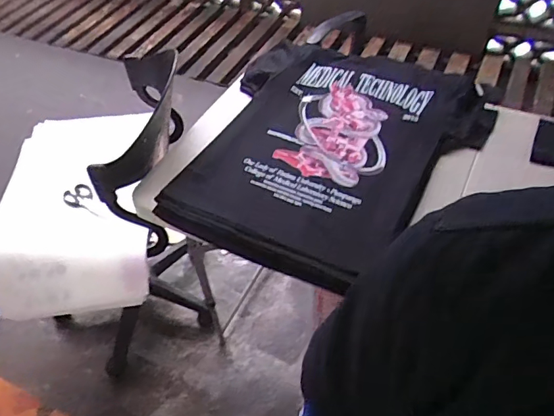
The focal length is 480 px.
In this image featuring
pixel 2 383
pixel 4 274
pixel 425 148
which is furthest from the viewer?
pixel 2 383

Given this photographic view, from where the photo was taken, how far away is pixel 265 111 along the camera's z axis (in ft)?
3.75

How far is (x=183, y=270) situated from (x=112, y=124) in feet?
1.97

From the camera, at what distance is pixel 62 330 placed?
1732mm

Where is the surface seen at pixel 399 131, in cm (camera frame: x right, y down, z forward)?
(26.8, -16.7, 105.8)

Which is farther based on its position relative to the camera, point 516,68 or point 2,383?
point 516,68

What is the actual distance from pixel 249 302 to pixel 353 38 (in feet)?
5.55

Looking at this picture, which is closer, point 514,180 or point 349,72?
point 514,180

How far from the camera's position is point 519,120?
1.07 m

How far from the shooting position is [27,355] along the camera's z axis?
5.531 feet

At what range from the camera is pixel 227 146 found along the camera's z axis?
1060 millimetres

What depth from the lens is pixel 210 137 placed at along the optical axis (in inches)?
46.97

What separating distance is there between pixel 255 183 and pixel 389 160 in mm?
285

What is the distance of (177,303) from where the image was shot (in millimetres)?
1655

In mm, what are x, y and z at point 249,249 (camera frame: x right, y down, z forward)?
(-52, 77, 896)

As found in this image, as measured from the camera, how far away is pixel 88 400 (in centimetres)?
152.1

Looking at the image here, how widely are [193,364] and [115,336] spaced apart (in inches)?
12.95

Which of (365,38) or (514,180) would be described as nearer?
(514,180)

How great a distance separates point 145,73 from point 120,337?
3.094ft

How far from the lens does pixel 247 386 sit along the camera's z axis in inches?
58.83

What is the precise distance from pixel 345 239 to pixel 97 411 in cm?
109.0

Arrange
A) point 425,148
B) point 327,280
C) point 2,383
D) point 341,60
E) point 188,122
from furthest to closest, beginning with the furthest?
point 188,122, point 2,383, point 341,60, point 425,148, point 327,280

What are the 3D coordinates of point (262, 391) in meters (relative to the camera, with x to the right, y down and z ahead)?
(-0.044, 0.565, 1.482)
